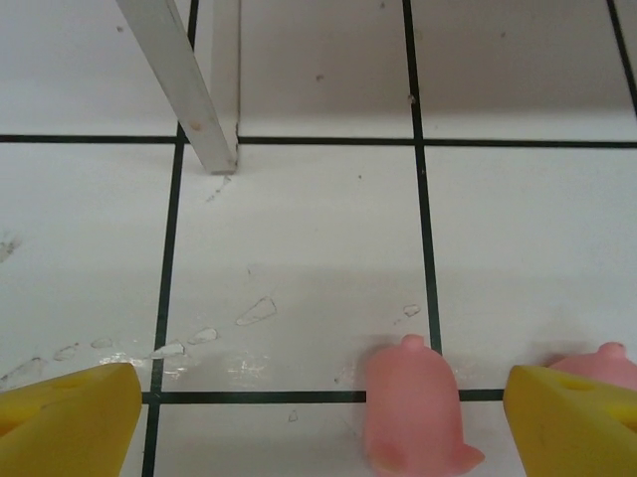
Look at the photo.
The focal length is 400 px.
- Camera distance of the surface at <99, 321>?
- 5.6 inches
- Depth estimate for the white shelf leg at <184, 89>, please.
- 4.3 inches
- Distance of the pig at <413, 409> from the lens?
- 4.5 inches
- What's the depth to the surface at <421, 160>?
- 6.4 inches
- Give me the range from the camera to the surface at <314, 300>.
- 5.8 inches
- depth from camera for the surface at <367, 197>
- 6.2 inches
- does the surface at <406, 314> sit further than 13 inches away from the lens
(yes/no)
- no
